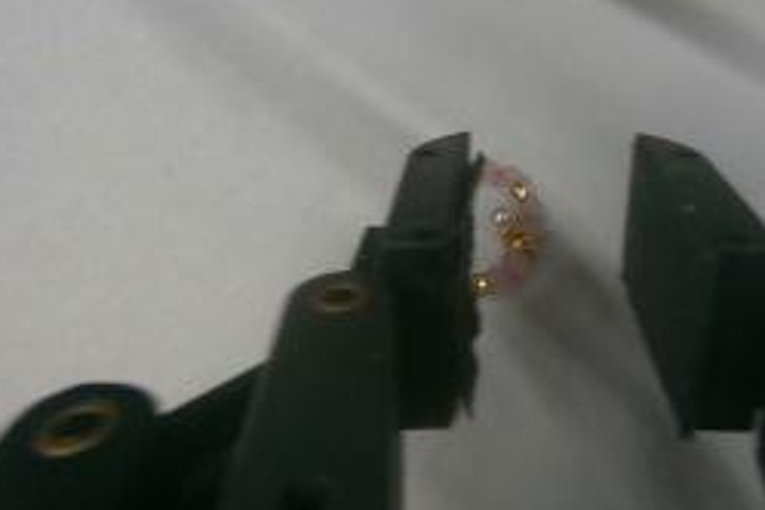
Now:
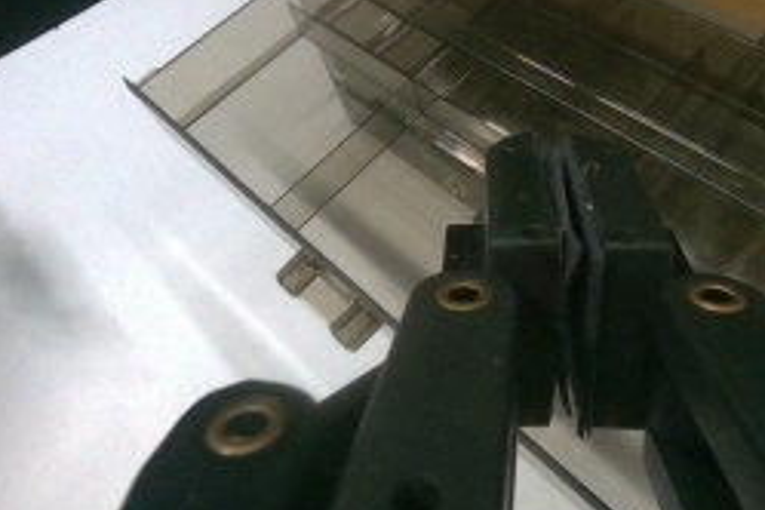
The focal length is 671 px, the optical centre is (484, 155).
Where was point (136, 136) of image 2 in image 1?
out of view
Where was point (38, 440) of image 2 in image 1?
out of view
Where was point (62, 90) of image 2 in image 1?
out of view
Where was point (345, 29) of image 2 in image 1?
out of view
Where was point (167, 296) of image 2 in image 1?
out of view
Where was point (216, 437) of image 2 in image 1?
on the gripper
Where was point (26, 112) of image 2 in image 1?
out of view
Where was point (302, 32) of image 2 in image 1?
out of view
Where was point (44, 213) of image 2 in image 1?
out of view
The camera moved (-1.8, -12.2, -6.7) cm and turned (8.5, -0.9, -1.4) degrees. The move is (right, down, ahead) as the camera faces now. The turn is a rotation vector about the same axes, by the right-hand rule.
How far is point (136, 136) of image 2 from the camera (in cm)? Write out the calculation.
In image 1: out of view, so can't triangulate
Depth by eye: about 34.9 cm
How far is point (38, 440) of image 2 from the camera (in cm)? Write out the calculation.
In image 1: out of view, so can't triangulate
Depth by eye: about 25.4 cm
